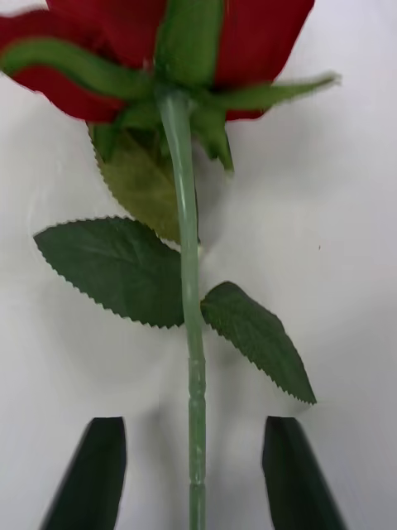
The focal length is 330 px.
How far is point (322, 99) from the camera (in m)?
0.142
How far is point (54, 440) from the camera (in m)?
0.120
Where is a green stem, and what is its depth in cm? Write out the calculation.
Pixel: (193, 348)
Edges: (172, 88), (205, 511)
Size in the image = sqrt((205 - 172)^2 + (511 - 88)^2) = 424 px
Physical size: about 14.6 cm
Distance = focal length * physical size / size in the image = 330 * 14.6 / 424 = 11.4 cm
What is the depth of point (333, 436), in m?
0.127
